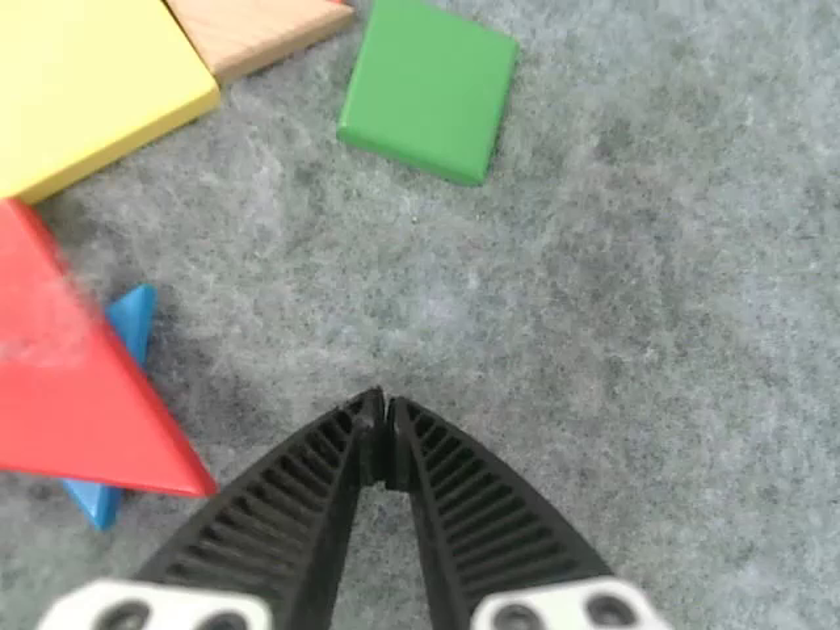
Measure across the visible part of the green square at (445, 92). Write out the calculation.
Real span ~ 3.5 cm
Edges: (354, 66), (504, 110)
Apparent span = sqrt((504 - 354)**2 + (110 - 66)**2) = 156 px
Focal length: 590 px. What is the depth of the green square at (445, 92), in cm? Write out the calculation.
Depth = focal length * real span / apparent span = 590 * 3.5 / 156 = 13.2 cm
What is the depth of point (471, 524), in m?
0.089
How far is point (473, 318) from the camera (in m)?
0.138
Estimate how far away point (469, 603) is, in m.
0.076
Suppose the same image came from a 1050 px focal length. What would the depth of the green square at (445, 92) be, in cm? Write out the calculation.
Depth = focal length * real span / apparent span = 1050 * 3.5 / 156 = 23.6 cm
